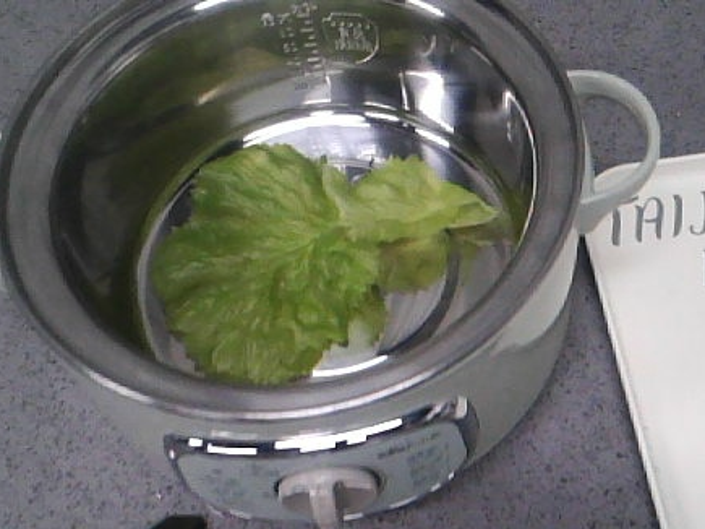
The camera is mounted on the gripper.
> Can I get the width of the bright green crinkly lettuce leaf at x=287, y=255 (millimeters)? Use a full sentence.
The estimated width of the bright green crinkly lettuce leaf at x=287, y=255 is 128mm.
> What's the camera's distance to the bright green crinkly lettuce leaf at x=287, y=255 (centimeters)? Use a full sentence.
The camera is separated from the bright green crinkly lettuce leaf at x=287, y=255 by 38.0cm.
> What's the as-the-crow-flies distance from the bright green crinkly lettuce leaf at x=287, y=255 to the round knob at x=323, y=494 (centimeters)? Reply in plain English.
Straight-line distance, the bright green crinkly lettuce leaf at x=287, y=255 to the round knob at x=323, y=494: 13.1cm.
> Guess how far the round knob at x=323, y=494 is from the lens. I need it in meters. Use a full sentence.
Relative to the camera, the round knob at x=323, y=494 sits at a depth of 0.300m.
